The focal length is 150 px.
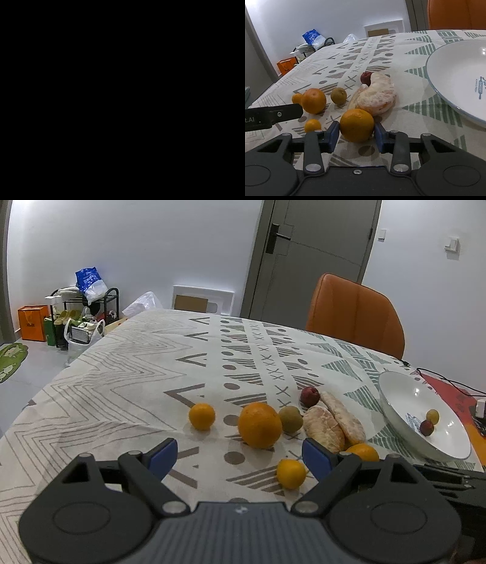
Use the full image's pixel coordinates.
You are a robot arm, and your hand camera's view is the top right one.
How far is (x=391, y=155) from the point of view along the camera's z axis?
0.148m

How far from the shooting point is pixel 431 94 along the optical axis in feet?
0.644

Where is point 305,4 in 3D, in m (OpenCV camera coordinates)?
(-0.803, -1.257, 1.604)

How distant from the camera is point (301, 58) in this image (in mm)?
2091

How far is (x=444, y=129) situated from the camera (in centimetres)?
15.0

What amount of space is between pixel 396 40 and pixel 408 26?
1319 mm

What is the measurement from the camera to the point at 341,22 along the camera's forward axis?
1.679 meters

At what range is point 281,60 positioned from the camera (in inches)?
93.03

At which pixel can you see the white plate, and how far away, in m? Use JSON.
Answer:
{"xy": [459, 68], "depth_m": 0.209}

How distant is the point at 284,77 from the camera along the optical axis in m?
0.428

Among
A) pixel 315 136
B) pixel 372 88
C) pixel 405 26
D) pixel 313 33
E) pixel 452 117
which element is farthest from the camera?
pixel 313 33

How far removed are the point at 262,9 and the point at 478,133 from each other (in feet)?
9.635

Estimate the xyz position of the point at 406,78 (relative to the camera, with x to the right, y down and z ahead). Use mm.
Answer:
(68, -31, 239)

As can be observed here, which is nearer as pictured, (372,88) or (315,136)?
(315,136)

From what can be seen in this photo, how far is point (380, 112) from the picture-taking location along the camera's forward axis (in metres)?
0.186

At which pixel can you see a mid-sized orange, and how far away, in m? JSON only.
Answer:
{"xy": [357, 124], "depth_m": 0.134}

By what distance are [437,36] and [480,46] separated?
0.534ft

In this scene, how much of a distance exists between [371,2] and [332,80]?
1522 mm

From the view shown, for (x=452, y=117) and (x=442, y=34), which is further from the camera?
(x=442, y=34)
